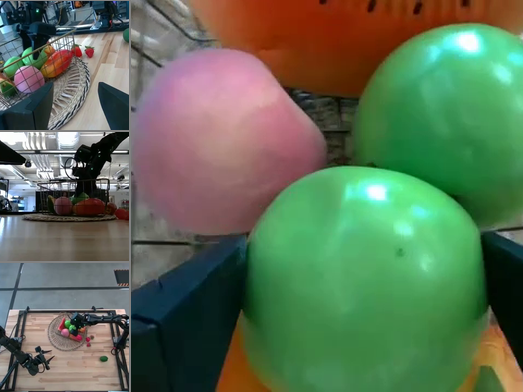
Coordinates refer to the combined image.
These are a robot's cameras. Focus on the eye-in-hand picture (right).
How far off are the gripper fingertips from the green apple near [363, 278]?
Close to 26 millimeters.
